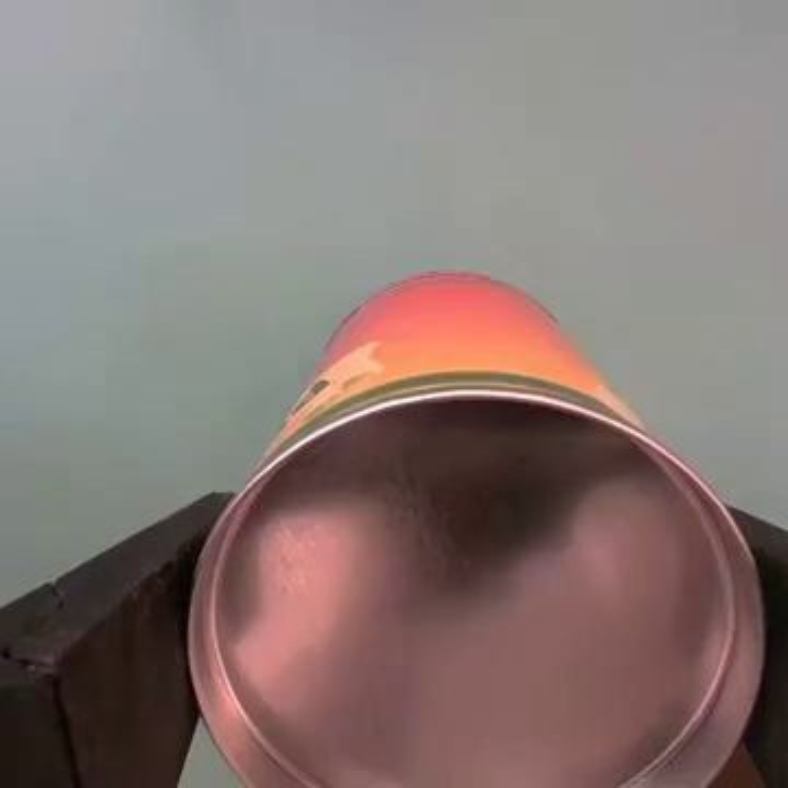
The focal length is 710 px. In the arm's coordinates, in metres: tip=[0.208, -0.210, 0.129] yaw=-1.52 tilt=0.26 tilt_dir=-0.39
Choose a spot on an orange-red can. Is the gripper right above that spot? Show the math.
Orange-red can: pixel (476, 526)
Spot straight below the gripper: (457, 524)
Offset right in the image ≈ -0.001 m
Offset up in the image ≈ 0.004 m
Image right, in the arm's axes = (cos(yaw), sin(yaw)) = (cos(-1.52), sin(-1.52)) = (0.051, -0.999)
Image up, in the arm's axes = (-sin(yaw), cos(yaw)) = (0.999, 0.051)
Move = offset right × image right + offset up × image up = -0.001 × (0.051, -0.999) + 0.004 × (0.999, 0.051) = (0.004, 0.001) m
Target = tip + move = (0.208, -0.210) + (0.004, 0.001) = (0.212, -0.209) m
Length of the move = √(0.004² + 0.001²) = 0.004 m
Lined up (within 0.02 m)? 0.004 < 0.02, so yes
